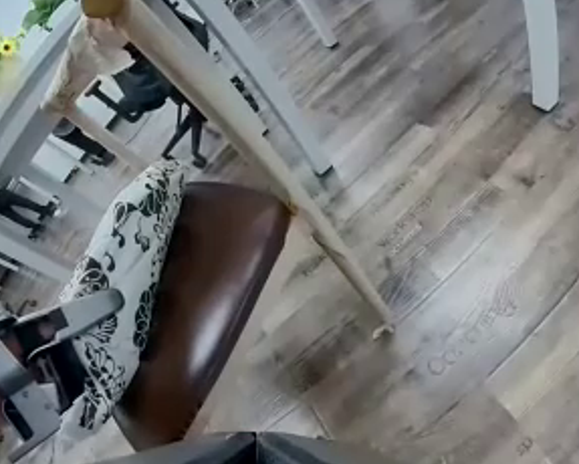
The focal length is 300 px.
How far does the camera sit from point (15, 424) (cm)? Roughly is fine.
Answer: Point (15, 424) lies at roughly 17 centimetres from the camera.
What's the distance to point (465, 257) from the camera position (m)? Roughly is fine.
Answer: In camera coordinates, point (465, 257) has a depth of 0.62 metres.
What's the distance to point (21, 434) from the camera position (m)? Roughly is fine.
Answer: Along the camera's viewing axis, point (21, 434) is 0.17 metres out.
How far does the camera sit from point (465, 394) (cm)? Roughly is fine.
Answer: Point (465, 394) sits 47 centimetres from the camera.
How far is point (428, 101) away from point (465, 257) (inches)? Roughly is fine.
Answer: A string stretched from point (428, 101) to point (465, 257) would measure 22 inches.
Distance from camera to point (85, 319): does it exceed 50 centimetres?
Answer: No
